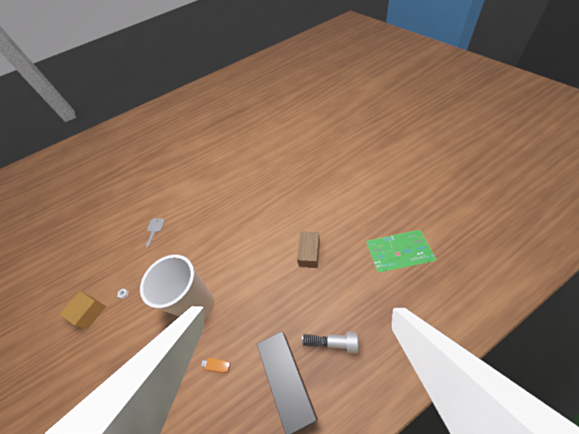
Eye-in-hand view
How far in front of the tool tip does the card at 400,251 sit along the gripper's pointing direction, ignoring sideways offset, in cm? roughly 25.4 cm
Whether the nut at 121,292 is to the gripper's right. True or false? false
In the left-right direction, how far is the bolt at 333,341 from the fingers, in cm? right 5.3 cm
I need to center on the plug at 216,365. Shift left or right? left
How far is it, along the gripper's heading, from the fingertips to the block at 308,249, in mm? roughly 252 mm
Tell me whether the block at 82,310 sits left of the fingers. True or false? true
